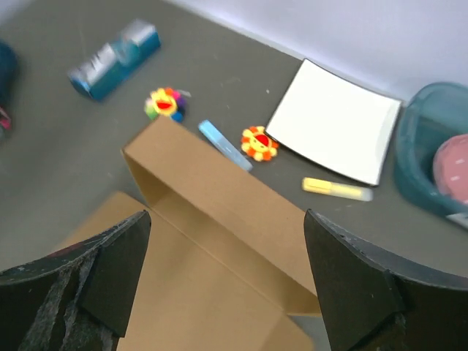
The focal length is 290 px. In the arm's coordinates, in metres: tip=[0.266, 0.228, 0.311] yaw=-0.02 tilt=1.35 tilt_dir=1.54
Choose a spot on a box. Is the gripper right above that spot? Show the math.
Box: at (224, 277)
Spot straight below the gripper: (214, 285)
Gap right in the image ~ 0.015 m
Gap up in the image ~ 0.012 m
Image right, in the arm's axes = (cos(yaw), sin(yaw)) = (cos(-0.02), sin(-0.02)) = (1.000, -0.020)
Image up, in the arm's axes = (-sin(yaw), cos(yaw)) = (0.020, 1.000)
Move = gap right * image right + gap up * image up = 0.015 * (1.000, -0.020) + 0.012 * (0.020, 1.000) = (0.015, 0.012) m
Target = tip + move = (0.266, 0.228) + (0.015, 0.012) = (0.281, 0.240) m
Length of the move = sqrt(0.015**2 + 0.012**2) = 0.019 m
Lined up (within 0.02 m)? 0.019 < 0.02, so yes
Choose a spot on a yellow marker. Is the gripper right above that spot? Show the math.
Yellow marker: at (312, 186)
Spot straight below the gripper: (214, 285)
Gap right in the image ~ 0.157 m
Gap up in the image ~ 0.156 m
Image right, in the arm's axes = (cos(yaw), sin(yaw)) = (cos(-0.02), sin(-0.02)) = (1.000, -0.020)
Image up, in the arm's axes = (-sin(yaw), cos(yaw)) = (0.020, 1.000)
Move = gap right * image right + gap up * image up = 0.157 * (1.000, -0.020) + 0.156 * (0.020, 1.000) = (0.160, 0.153) m
Target = tip + move = (0.266, 0.228) + (0.160, 0.153) = (0.426, 0.381) m
Length of the move = sqrt(0.160**2 + 0.153**2) = 0.221 m
Lined up (within 0.02 m)? 0.221 >= 0.02, so no
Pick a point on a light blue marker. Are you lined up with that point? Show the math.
Light blue marker: at (207, 128)
Spot straight below the gripper: (214, 285)
Gap right in the image ~ -0.021 m
Gap up in the image ~ 0.257 m
Image right, in the arm's axes = (cos(yaw), sin(yaw)) = (cos(-0.02), sin(-0.02)) = (1.000, -0.020)
Image up, in the arm's axes = (-sin(yaw), cos(yaw)) = (0.020, 1.000)
Move = gap right * image right + gap up * image up = -0.021 * (1.000, -0.020) + 0.257 * (0.020, 1.000) = (-0.016, 0.257) m
Target = tip + move = (0.266, 0.228) + (-0.016, 0.257) = (0.250, 0.485) m
Length of the move = sqrt((-0.016)**2 + 0.257**2) = 0.257 m
Lined up (within 0.02 m)? 0.257 >= 0.02, so no
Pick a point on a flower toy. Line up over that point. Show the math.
Flower toy: at (257, 145)
Spot straight below the gripper: (214, 285)
Gap right in the image ~ 0.067 m
Gap up in the image ~ 0.225 m
Image right, in the arm's axes = (cos(yaw), sin(yaw)) = (cos(-0.02), sin(-0.02)) = (1.000, -0.020)
Image up, in the arm's axes = (-sin(yaw), cos(yaw)) = (0.020, 1.000)
Move = gap right * image right + gap up * image up = 0.067 * (1.000, -0.020) + 0.225 * (0.020, 1.000) = (0.072, 0.224) m
Target = tip + move = (0.266, 0.228) + (0.072, 0.224) = (0.338, 0.452) m
Length of the move = sqrt(0.072**2 + 0.224**2) = 0.235 m
Lined up before moving (within 0.02 m)? 0.235 >= 0.02, so no
